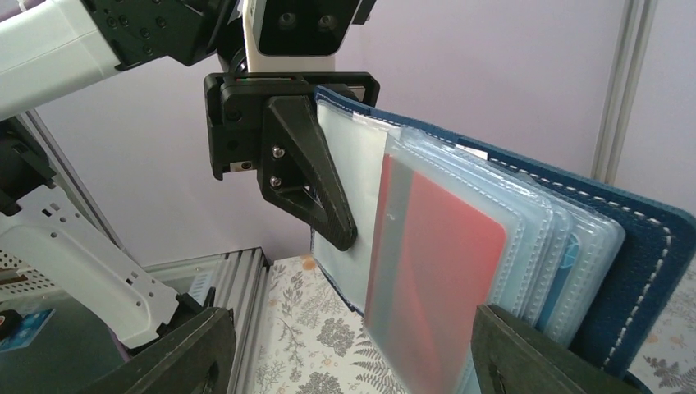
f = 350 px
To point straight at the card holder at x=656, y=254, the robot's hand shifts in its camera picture up.
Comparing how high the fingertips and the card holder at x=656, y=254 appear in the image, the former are lower.
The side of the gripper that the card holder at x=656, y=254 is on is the right.
